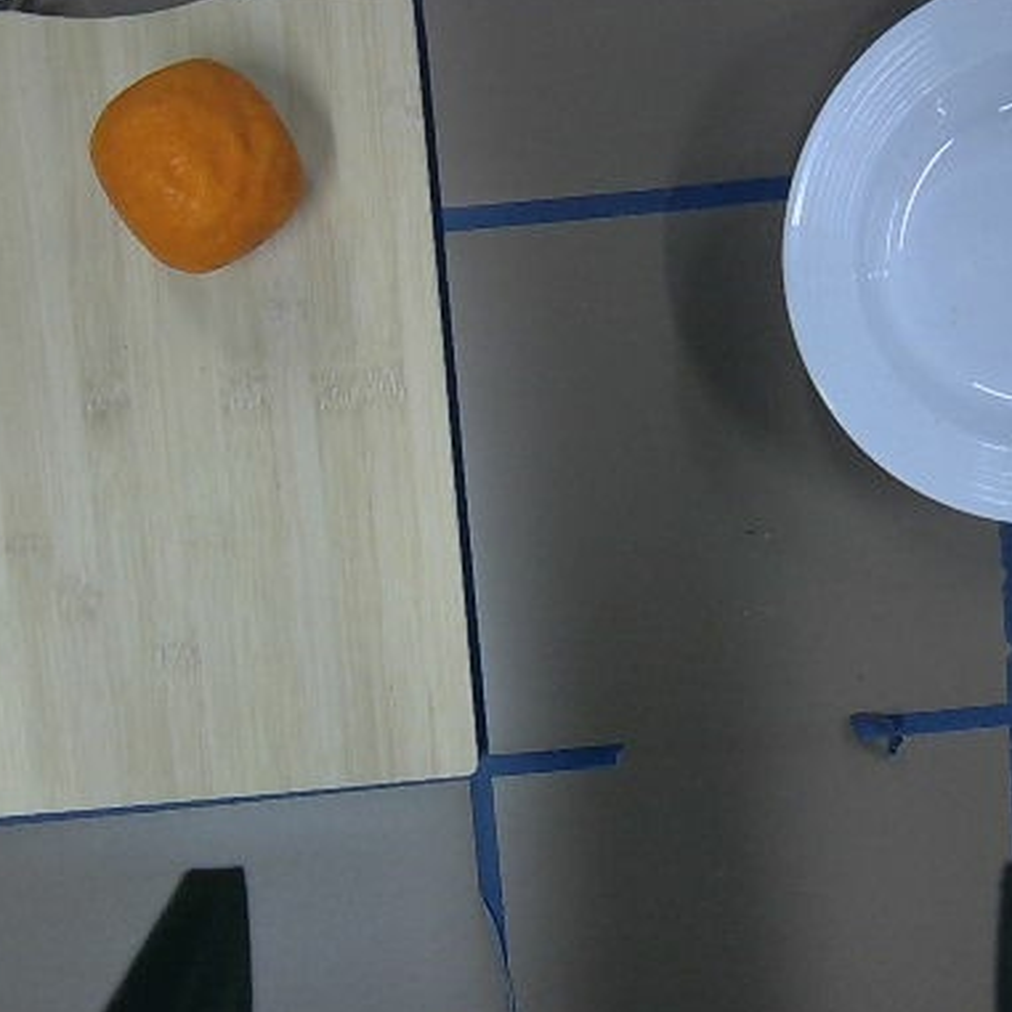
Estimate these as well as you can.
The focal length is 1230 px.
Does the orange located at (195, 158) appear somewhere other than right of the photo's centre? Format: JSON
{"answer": "yes"}
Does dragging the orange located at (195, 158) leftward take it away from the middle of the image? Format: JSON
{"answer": "yes"}
